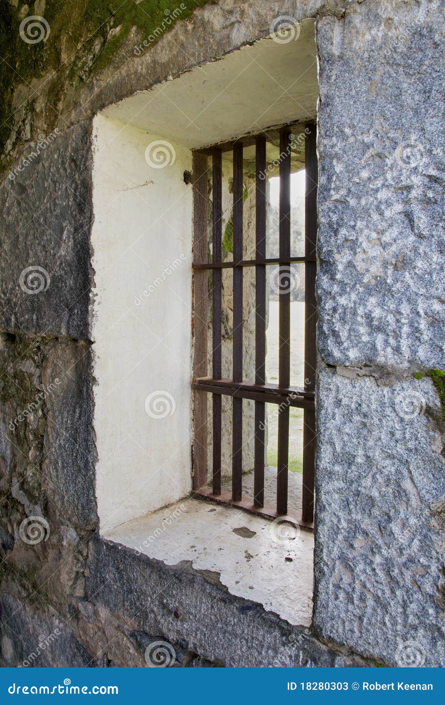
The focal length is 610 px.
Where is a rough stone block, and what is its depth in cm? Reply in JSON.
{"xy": [69, 434], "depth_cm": 166.5}
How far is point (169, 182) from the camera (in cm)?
177.9
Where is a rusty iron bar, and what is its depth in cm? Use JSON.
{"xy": [310, 315], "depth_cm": 160.4}
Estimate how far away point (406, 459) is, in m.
1.091
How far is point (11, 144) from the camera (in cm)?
187.0
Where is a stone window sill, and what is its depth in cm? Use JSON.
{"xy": [230, 552], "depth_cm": 152.8}
